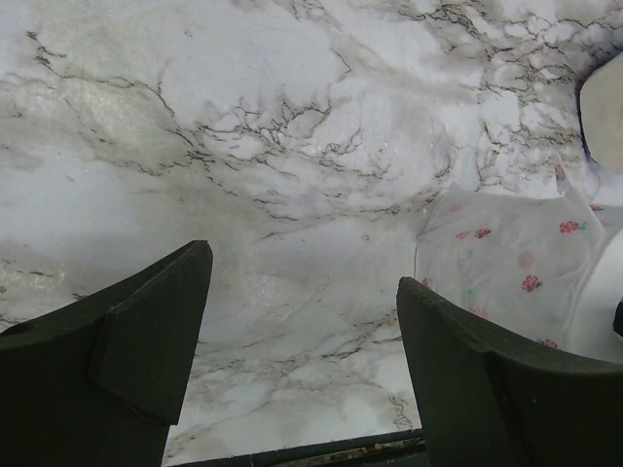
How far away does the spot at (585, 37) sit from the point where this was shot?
About 0.312 meters.
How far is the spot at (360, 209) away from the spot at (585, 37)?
About 0.252 meters.
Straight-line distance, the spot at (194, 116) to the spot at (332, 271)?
About 0.124 meters.
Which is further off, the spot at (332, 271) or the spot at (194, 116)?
The spot at (332, 271).
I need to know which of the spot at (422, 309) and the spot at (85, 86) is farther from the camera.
The spot at (85, 86).
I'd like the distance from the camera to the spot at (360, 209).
About 0.249 meters.
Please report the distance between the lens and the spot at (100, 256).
About 0.191 meters.
